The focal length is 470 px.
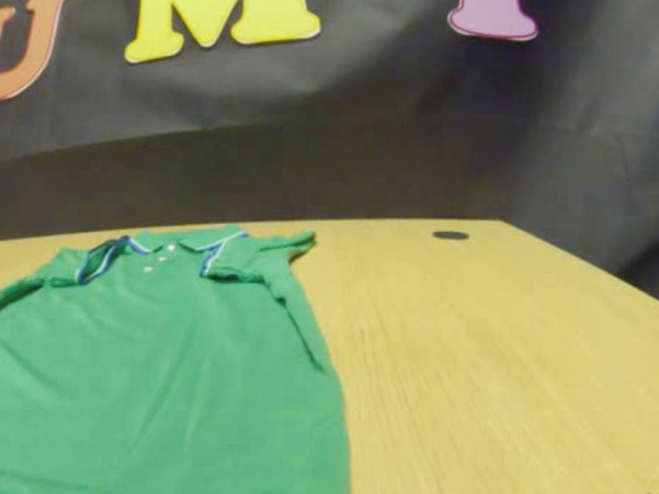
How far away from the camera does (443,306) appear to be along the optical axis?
395 mm

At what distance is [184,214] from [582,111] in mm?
741

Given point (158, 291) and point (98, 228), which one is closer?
point (158, 291)

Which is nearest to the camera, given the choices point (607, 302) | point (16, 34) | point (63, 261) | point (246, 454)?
point (246, 454)

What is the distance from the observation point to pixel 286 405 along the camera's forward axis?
0.819 ft

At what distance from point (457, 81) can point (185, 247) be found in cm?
52.5

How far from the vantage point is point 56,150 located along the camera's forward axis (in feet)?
2.431

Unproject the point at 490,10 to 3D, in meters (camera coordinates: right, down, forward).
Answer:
(0.271, -0.469, 0.647)

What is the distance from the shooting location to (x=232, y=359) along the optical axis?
0.304m

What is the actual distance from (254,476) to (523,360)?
20.5 centimetres

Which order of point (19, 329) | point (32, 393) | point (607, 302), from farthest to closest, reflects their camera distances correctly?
point (607, 302), point (19, 329), point (32, 393)

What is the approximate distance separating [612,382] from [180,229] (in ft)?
2.339

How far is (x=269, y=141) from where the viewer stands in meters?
0.748

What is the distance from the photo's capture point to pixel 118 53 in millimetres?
716

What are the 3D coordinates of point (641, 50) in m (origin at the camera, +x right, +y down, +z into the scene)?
(0.573, -0.448, 0.624)

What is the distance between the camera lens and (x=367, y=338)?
33.5 centimetres

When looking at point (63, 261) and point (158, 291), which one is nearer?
point (158, 291)

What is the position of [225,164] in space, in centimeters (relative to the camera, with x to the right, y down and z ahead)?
(-17.5, -16.5, 76.3)

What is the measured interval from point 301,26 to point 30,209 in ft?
2.111

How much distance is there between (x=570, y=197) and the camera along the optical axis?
2.378 feet

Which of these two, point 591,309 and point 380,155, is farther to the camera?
point 380,155

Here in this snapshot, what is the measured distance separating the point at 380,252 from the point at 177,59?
531mm

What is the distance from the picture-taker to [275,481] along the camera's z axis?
184 mm
